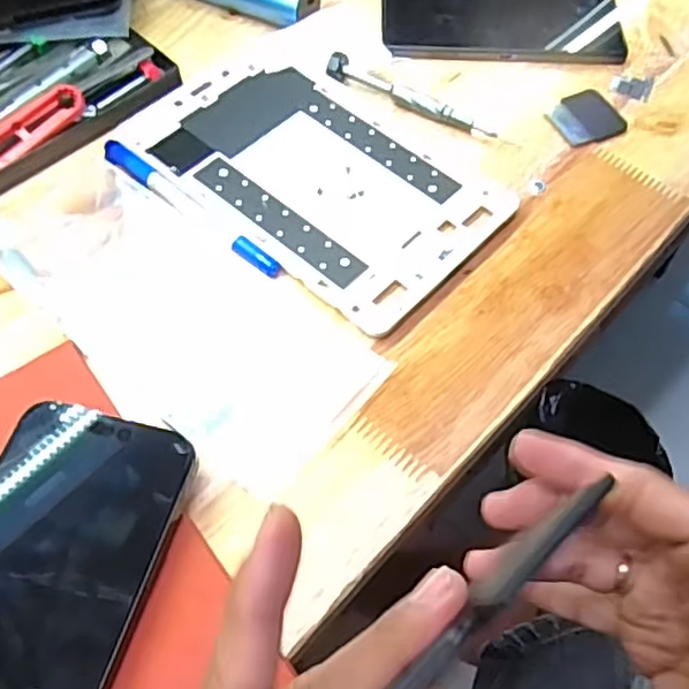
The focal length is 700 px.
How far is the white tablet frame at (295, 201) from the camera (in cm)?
39.7
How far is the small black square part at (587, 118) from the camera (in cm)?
43.4
